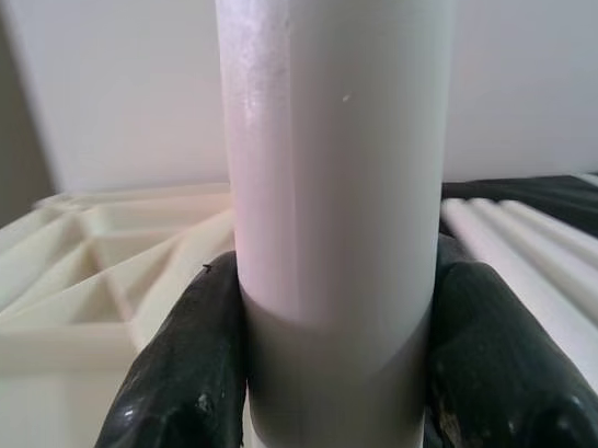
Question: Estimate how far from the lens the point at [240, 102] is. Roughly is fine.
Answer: 7 cm

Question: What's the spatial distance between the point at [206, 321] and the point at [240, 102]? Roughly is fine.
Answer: 3 cm

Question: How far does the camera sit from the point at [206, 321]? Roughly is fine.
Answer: 6 cm

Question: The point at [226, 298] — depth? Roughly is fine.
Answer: 7 cm

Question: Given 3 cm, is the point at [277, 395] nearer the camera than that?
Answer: Nope

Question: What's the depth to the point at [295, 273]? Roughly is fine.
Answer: 6 cm

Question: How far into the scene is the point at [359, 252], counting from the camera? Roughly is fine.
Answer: 6 cm

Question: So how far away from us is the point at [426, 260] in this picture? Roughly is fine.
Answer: 7 cm

